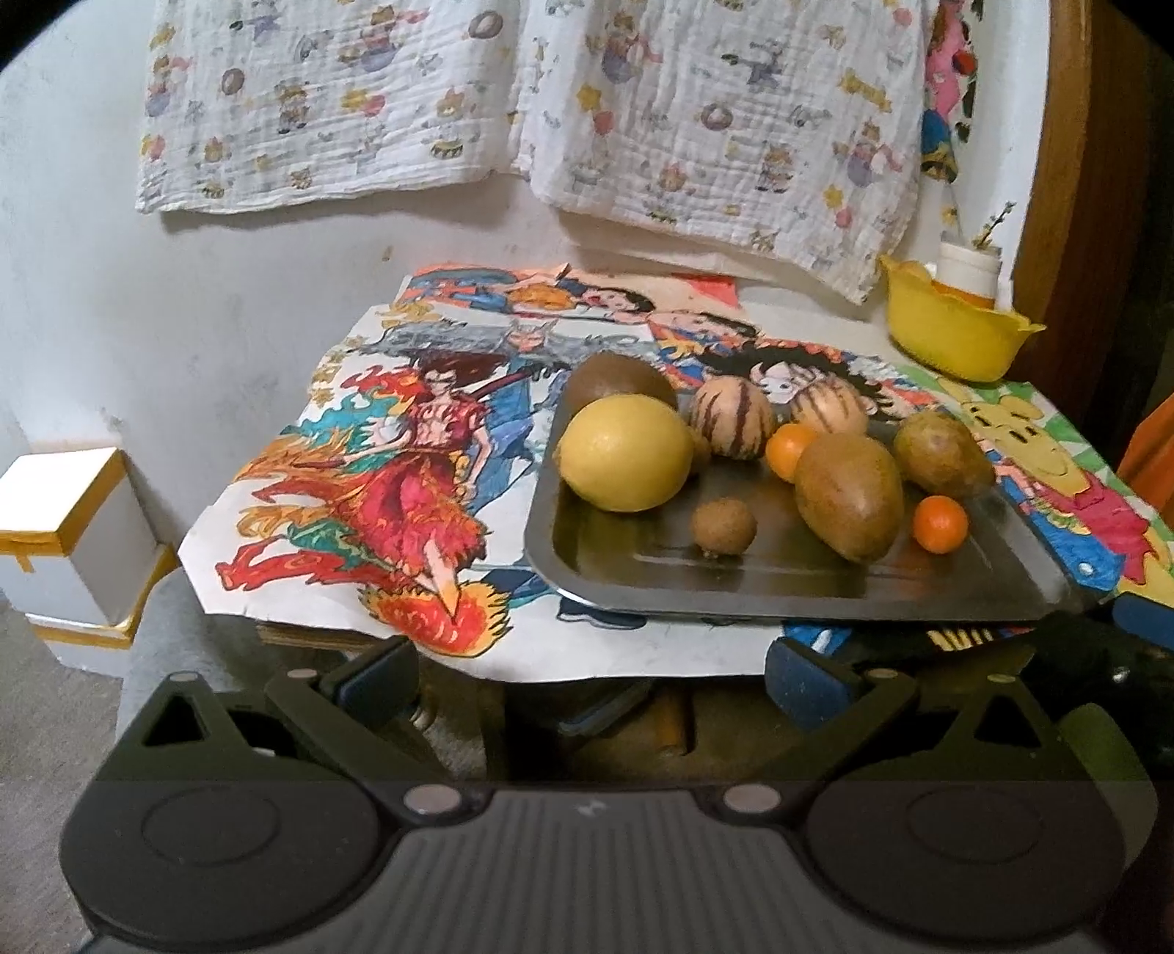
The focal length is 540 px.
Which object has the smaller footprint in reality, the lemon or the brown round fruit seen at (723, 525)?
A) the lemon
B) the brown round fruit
B)
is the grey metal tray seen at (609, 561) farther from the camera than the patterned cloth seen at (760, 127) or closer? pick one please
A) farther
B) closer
B)
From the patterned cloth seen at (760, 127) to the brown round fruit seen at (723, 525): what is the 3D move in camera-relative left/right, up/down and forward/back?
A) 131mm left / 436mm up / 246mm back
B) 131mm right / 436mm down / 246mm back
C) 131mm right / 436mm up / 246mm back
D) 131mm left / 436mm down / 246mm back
D)
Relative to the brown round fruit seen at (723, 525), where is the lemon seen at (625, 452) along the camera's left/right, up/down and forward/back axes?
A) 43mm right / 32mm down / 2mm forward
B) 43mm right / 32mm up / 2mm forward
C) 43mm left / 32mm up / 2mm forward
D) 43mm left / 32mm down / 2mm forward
C)
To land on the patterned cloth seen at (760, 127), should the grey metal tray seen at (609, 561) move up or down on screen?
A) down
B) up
B)
